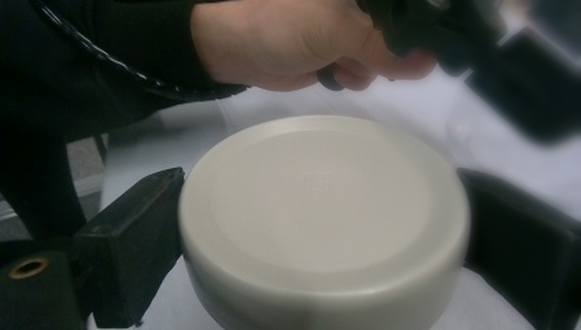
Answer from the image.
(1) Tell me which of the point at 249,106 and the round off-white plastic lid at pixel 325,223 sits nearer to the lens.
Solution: round off-white plastic lid at pixel 325,223
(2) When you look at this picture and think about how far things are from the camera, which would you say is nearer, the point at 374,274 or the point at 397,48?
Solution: point at 374,274
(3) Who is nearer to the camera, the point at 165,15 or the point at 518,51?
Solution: point at 518,51
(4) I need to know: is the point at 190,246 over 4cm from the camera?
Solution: Yep.
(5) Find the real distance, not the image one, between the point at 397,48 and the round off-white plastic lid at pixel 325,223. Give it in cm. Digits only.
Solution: 6.7
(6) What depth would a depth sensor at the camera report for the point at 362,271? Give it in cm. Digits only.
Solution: 6.1
